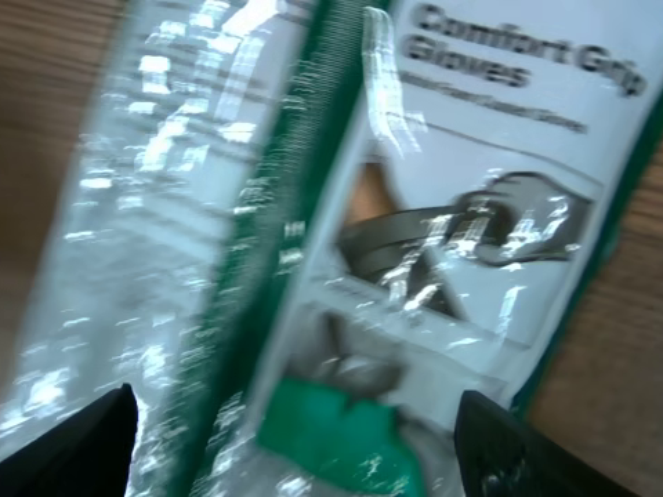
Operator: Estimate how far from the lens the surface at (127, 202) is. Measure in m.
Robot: Roughly 0.118 meters.
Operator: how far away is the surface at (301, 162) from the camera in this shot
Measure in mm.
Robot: About 108 millimeters.
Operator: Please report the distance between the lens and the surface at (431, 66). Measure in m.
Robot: 0.101 meters, roughly.
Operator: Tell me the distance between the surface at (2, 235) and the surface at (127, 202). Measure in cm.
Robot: I'd say 5.6 centimeters.
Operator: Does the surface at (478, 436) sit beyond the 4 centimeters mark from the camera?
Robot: yes
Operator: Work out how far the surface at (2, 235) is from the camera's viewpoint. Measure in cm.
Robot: Around 13.7 centimeters.
